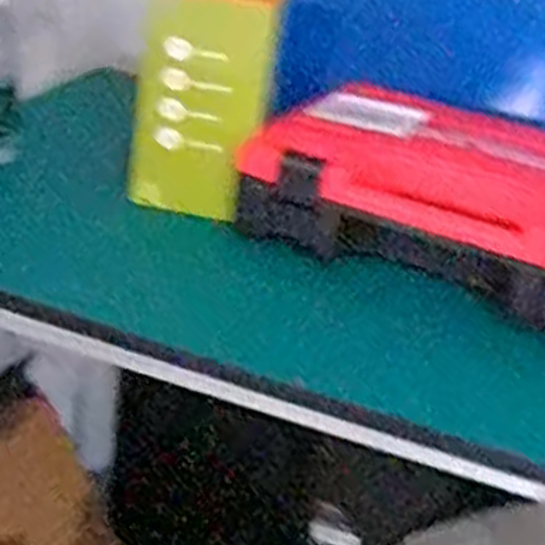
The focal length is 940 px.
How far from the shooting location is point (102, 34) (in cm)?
133.8

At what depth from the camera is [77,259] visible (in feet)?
3.045

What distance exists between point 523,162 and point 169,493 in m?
0.826

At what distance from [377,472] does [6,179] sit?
72.3 cm

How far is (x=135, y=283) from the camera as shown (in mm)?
924

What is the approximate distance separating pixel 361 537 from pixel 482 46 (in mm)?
708

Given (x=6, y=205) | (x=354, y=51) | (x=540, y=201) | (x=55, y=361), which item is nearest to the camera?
(x=540, y=201)

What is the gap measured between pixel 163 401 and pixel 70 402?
13.7cm

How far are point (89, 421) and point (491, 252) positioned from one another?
816 mm

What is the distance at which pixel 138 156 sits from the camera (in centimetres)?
87.5

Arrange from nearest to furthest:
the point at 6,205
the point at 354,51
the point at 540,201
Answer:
the point at 540,201 < the point at 6,205 < the point at 354,51

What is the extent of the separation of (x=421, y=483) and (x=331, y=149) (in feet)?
2.278

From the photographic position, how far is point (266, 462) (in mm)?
1413

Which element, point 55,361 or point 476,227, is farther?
point 55,361

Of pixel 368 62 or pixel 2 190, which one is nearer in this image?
pixel 2 190

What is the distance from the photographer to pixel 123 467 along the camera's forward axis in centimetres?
142.7

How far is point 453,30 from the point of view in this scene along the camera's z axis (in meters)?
1.150

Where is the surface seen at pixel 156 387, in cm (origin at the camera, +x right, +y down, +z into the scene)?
(-17.1, 16.8, 140.0)

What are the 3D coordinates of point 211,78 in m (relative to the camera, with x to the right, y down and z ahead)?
(-0.054, -0.173, 0.828)

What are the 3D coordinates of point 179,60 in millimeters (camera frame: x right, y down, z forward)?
(-83, -189, 823)

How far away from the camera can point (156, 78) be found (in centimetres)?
83.8

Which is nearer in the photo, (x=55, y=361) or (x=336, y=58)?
(x=336, y=58)

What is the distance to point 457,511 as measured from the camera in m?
1.348
